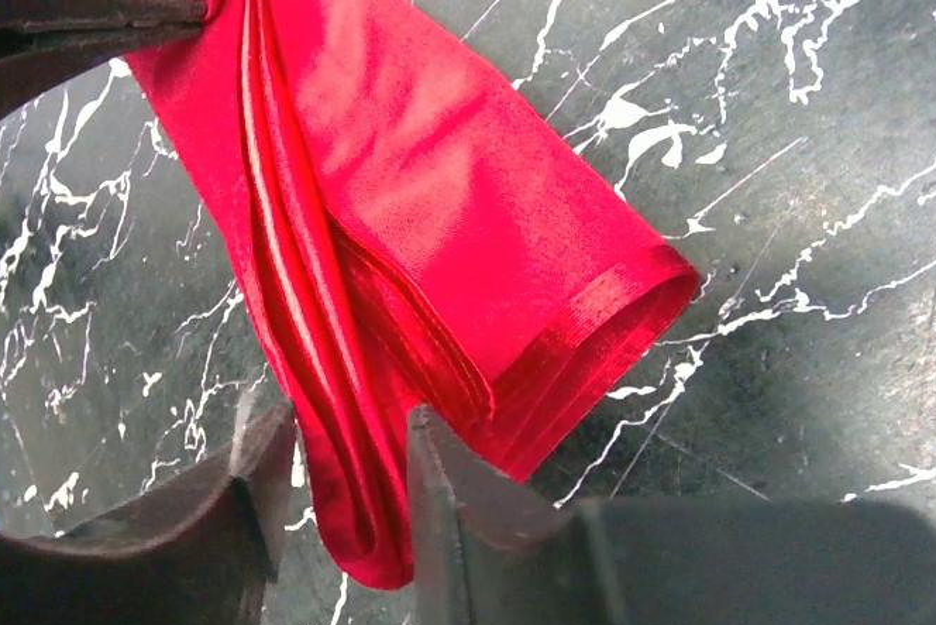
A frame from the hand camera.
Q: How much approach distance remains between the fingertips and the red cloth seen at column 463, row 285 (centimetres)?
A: 3.1 centimetres
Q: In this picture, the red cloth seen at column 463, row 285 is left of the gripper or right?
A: Right
